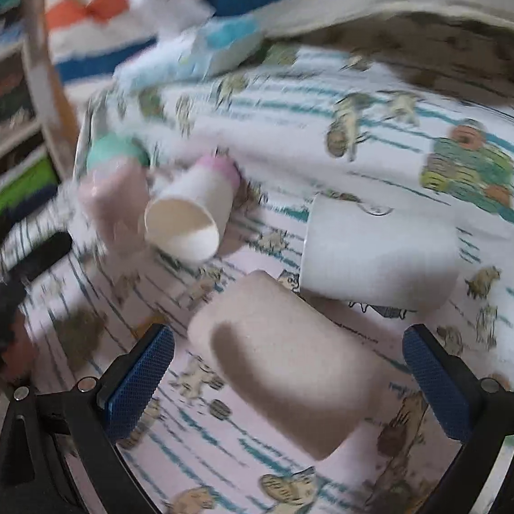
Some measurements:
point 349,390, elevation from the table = 6.5 cm
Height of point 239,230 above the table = 0.0 cm
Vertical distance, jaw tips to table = 7.9 cm
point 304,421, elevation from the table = 6.1 cm
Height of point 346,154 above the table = 9.9 cm
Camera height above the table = 19.5 cm
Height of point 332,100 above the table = 13.8 cm
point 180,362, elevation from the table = 0.0 cm
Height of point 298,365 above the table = 6.7 cm
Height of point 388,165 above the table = 9.9 cm
